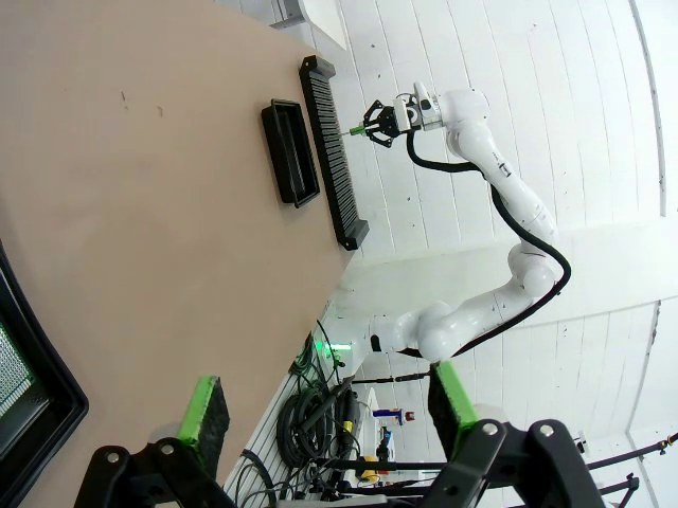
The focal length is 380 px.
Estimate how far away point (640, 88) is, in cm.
150.8
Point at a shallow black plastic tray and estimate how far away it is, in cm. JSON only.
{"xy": [295, 187], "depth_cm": 68.5}
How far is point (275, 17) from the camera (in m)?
1.82
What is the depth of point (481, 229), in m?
2.00
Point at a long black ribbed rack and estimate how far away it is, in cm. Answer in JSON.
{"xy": [316, 71], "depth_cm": 83.4}
